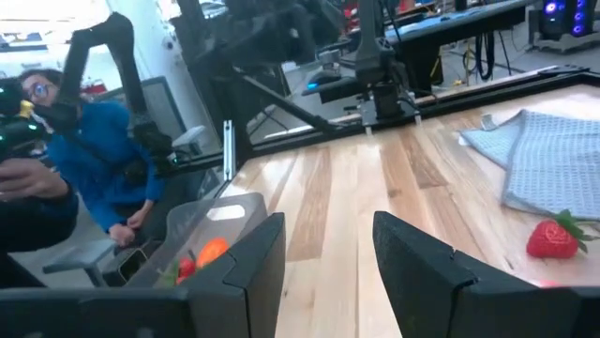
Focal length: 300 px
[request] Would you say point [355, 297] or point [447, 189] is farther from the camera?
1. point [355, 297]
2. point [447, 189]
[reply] 2. point [447, 189]
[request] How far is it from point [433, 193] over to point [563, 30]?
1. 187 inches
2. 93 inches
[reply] 1. 187 inches
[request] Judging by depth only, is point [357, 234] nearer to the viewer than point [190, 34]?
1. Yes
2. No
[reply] 1. Yes
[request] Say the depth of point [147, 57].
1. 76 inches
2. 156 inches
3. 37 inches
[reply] 2. 156 inches
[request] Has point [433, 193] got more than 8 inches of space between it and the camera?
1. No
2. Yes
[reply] 2. Yes
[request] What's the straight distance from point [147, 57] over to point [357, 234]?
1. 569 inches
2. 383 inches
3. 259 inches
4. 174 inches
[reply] 4. 174 inches
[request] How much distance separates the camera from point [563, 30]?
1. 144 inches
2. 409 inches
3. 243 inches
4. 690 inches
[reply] 1. 144 inches
